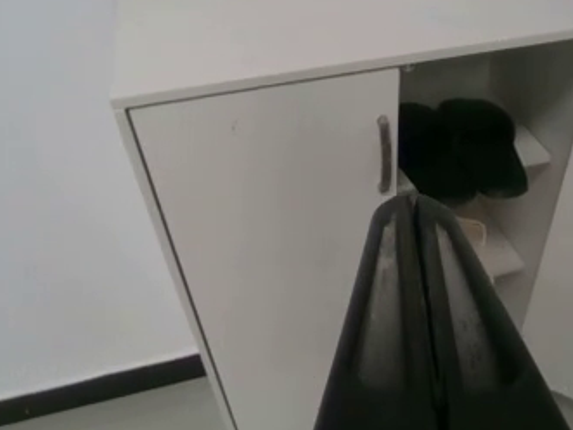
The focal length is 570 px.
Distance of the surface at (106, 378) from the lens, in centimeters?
119.2 cm

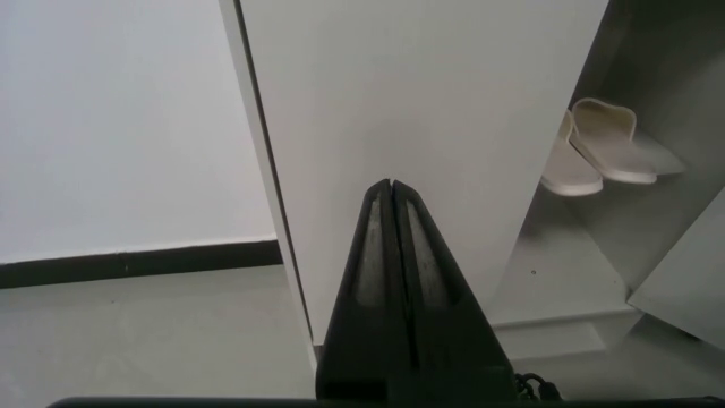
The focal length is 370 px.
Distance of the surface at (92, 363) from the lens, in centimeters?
69.2 cm

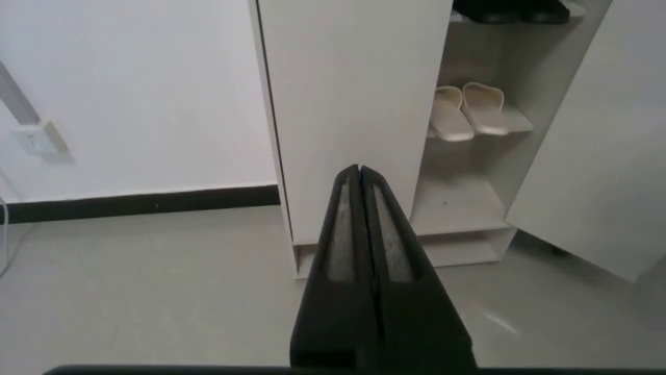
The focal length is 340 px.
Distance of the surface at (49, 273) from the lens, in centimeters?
91.1 cm

